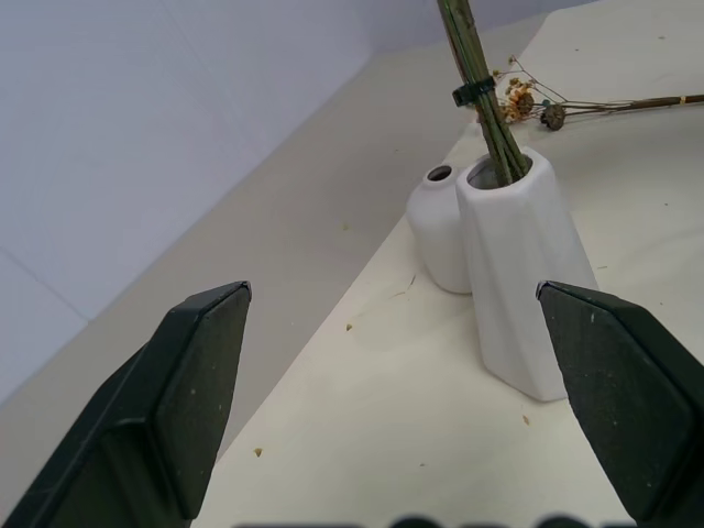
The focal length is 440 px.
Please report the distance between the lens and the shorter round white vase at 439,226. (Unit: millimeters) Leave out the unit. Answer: 306
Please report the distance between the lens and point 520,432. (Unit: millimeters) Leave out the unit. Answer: 240
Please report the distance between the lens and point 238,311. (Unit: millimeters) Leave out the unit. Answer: 95
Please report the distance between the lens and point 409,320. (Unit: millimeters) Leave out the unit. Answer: 335
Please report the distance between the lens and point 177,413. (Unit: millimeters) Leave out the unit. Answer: 64
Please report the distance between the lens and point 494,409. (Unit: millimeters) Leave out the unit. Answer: 255
